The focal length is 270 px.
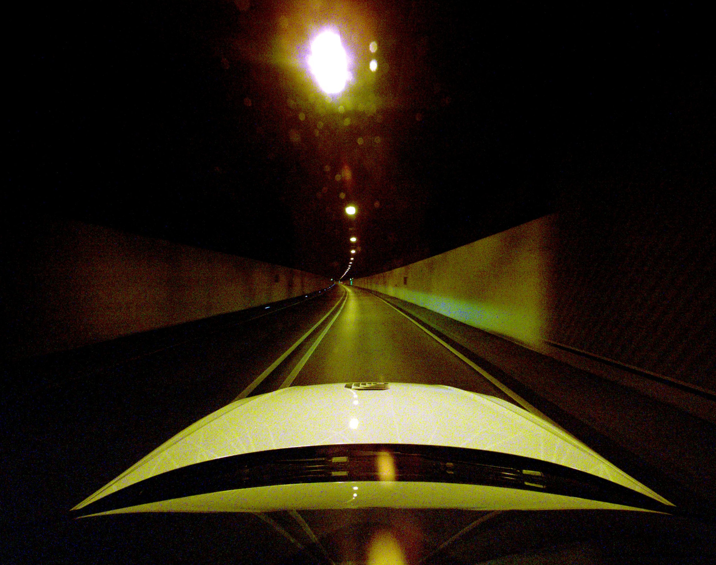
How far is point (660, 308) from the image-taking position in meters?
2.99

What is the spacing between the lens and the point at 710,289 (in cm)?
258

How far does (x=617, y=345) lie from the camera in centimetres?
350

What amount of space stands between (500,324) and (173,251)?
393 inches

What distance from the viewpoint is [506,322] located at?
6.29 metres

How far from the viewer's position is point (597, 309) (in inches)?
151

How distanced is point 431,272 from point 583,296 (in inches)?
356

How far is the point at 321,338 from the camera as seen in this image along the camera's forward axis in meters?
7.14

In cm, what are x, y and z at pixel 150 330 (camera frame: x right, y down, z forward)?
(-580, 134, 732)

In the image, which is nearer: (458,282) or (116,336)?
(116,336)

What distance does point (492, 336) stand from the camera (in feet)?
22.1

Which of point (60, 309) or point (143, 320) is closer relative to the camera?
point (60, 309)

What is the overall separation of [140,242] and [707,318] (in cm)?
1072

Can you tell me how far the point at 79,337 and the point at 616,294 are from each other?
32.3 feet

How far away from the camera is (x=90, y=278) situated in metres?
6.05

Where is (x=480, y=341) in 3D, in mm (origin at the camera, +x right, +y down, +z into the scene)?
(2711, 1380, 6201)

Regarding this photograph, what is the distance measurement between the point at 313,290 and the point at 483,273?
34.3m

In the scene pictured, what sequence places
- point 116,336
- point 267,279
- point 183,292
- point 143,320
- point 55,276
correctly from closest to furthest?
point 55,276, point 116,336, point 143,320, point 183,292, point 267,279

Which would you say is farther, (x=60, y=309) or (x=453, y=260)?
(x=453, y=260)

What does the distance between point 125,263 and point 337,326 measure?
6.06 metres

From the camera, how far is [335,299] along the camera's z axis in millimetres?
24140

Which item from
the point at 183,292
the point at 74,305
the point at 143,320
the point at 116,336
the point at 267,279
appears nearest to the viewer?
the point at 74,305

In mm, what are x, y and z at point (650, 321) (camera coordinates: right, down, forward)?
(3313, 465, 3091)
